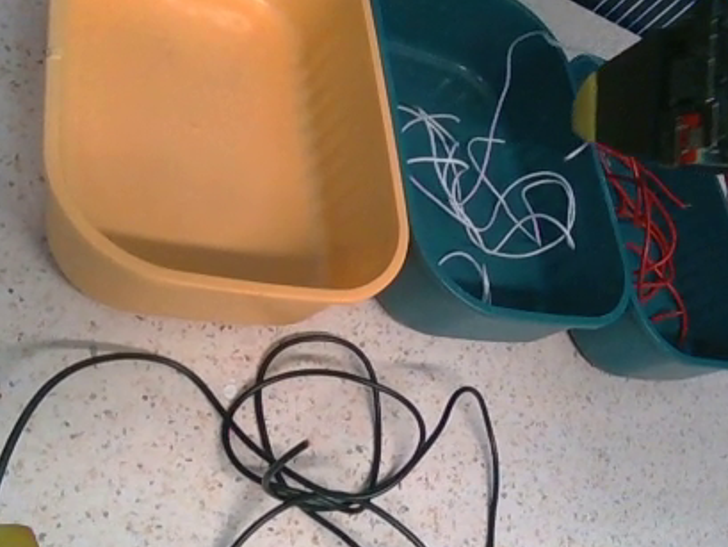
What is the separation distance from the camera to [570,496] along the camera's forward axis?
1.355ft

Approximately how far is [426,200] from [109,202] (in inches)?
7.80

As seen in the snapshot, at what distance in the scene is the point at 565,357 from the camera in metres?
0.46

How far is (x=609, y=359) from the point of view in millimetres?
453

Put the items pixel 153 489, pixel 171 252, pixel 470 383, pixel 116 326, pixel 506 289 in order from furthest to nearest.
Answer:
1. pixel 506 289
2. pixel 470 383
3. pixel 171 252
4. pixel 116 326
5. pixel 153 489

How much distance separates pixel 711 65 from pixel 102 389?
11.22 inches

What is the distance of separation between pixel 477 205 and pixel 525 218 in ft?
0.12

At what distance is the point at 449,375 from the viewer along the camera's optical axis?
1.319 ft

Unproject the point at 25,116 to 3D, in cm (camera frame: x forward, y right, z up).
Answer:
(32.9, -15.8, 7.3)

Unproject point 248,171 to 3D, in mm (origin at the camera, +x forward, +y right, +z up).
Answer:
(381, -63, 55)

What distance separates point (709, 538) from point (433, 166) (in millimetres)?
321

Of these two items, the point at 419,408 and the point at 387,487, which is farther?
the point at 419,408

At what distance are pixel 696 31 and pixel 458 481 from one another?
24.5 centimetres

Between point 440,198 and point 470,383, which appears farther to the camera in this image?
point 440,198

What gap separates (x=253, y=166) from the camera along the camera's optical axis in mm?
384

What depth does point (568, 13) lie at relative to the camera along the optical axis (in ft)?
2.23

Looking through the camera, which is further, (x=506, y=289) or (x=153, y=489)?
(x=506, y=289)

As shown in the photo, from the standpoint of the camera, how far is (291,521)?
31.3 cm

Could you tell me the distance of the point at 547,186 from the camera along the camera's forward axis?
47.9 cm

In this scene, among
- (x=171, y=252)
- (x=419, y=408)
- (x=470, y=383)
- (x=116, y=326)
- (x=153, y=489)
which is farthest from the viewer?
(x=470, y=383)

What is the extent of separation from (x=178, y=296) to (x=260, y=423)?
0.261 feet

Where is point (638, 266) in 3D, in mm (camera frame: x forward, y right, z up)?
(549, 219, 5)

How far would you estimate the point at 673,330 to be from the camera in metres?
0.54
